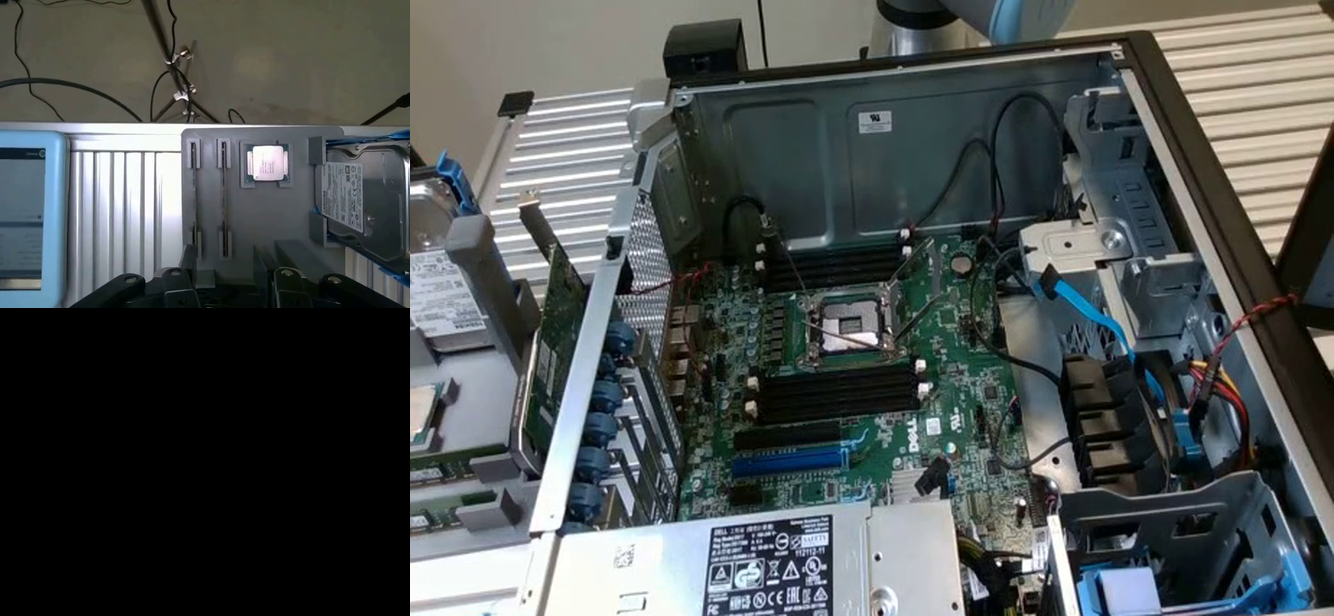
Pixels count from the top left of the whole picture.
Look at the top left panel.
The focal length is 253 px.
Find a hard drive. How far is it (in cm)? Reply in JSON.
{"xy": [362, 198], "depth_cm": 22.1}
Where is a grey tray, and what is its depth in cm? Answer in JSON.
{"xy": [268, 217], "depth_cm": 31.8}
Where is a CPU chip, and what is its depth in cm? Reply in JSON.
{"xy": [267, 162], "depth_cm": 30.5}
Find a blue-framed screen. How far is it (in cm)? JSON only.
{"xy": [25, 212], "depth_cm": 29.3}
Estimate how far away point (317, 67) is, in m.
1.20
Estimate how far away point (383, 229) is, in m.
0.20
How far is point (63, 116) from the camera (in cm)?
117.4
